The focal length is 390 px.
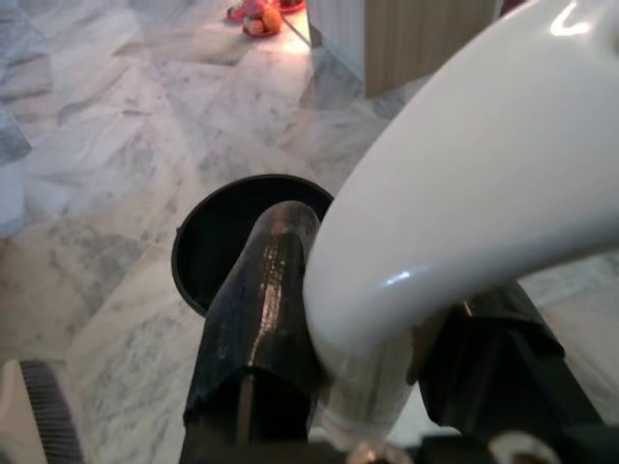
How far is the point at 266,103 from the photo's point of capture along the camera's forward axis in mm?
1288

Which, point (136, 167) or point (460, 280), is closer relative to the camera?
point (460, 280)

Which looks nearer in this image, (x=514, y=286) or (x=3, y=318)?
(x=514, y=286)

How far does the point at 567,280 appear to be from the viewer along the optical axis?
834mm

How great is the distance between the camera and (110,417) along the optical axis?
780mm

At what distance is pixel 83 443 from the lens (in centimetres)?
76.0

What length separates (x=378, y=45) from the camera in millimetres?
1107

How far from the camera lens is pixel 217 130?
1.245 metres

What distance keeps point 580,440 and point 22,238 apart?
1.322 metres

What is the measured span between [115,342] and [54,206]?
1.723ft

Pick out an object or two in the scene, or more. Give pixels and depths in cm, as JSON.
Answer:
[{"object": "white grip", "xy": [465, 175], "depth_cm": 6.2}]

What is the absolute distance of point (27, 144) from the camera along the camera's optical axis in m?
1.337

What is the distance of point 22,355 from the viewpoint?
87.6 cm

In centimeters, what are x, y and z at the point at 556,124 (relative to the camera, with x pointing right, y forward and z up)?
(3.5, 5.5, 1.4)

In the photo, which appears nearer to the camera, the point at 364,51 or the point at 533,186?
the point at 533,186

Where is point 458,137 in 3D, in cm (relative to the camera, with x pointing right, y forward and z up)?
(2.5, 6.5, 1.4)

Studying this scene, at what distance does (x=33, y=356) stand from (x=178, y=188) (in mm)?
527

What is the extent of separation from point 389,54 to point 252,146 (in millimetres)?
481
